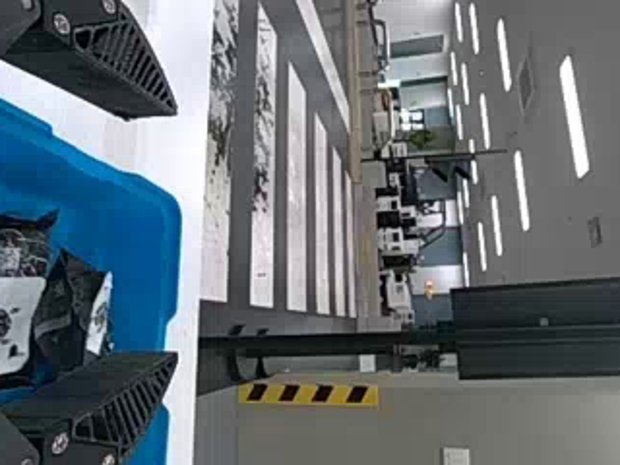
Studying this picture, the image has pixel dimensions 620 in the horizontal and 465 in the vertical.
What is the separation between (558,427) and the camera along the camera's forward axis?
1.955 meters

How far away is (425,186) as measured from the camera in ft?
31.361

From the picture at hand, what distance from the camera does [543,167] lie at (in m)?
5.315

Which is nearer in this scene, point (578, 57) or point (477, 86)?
point (578, 57)

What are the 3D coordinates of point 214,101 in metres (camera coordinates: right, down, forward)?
(-0.538, -0.738, 2.389)

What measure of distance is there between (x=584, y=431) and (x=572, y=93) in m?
3.537

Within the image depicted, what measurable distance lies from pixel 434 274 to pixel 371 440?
822.4 centimetres

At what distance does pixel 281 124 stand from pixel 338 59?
4.063 metres

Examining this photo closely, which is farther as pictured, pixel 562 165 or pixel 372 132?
pixel 372 132

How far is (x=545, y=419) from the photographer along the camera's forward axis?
197.6cm

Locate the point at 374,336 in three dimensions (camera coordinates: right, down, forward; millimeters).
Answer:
(243, 387, 1564)

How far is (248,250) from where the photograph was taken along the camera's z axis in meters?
2.724

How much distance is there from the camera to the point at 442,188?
31.022 ft

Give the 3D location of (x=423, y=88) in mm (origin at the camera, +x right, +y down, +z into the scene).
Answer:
(2266, -2890, 8280)

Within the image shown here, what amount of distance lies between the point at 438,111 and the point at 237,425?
7.510 meters

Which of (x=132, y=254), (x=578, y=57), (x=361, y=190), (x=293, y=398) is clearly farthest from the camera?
(x=361, y=190)

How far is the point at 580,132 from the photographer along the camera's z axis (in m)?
4.059

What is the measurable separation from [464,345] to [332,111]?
482.7 centimetres

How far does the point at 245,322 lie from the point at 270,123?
61.02 inches

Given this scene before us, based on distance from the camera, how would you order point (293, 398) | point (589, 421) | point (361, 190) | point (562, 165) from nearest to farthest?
point (589, 421), point (293, 398), point (562, 165), point (361, 190)

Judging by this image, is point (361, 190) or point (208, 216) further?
point (361, 190)

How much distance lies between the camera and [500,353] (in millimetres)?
1495

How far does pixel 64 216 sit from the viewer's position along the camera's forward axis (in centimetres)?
38.9
